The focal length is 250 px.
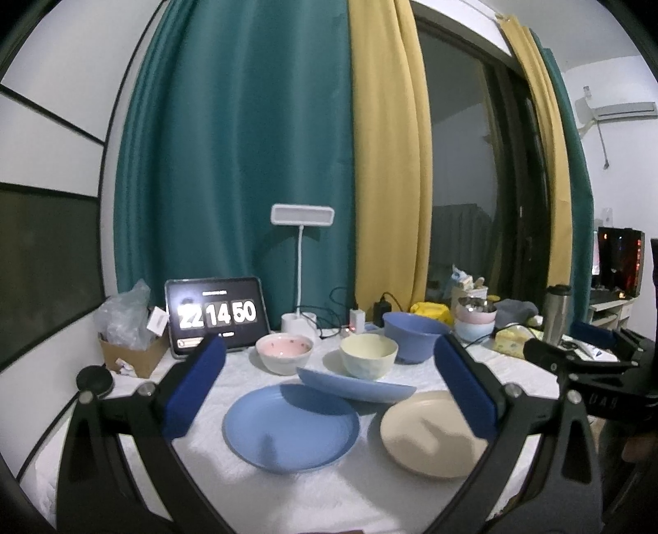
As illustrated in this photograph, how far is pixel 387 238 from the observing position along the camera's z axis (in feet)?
2.256

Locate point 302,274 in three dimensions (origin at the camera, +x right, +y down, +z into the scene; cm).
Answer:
(-6.6, 2.3, 65.9)

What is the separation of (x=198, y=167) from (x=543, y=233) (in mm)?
1599

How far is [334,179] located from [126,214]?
1.842ft

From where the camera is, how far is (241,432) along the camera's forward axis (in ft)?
0.936

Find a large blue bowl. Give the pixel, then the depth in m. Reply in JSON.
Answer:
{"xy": [415, 337], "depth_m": 0.470}

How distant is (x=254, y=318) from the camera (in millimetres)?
597

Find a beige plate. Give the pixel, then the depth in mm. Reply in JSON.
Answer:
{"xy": [428, 436], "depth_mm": 287}

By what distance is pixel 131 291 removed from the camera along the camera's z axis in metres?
0.415

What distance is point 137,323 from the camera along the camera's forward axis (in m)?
0.379

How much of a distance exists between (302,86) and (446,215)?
1010mm

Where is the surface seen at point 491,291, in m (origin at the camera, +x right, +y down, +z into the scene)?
(1.042, 0.164, 1.361)

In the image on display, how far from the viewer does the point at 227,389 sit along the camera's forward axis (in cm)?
40.1

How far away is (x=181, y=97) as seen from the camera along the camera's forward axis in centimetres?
47.8

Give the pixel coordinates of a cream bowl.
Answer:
(369, 355)

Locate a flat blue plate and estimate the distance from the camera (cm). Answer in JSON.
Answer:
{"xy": [291, 429], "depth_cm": 31.1}

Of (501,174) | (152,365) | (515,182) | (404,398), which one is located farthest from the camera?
(501,174)

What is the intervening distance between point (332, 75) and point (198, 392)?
2.671ft

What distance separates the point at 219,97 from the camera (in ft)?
1.741

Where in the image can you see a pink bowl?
[284,353]

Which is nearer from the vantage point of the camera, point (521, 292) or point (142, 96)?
point (142, 96)

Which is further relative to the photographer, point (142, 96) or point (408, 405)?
point (142, 96)
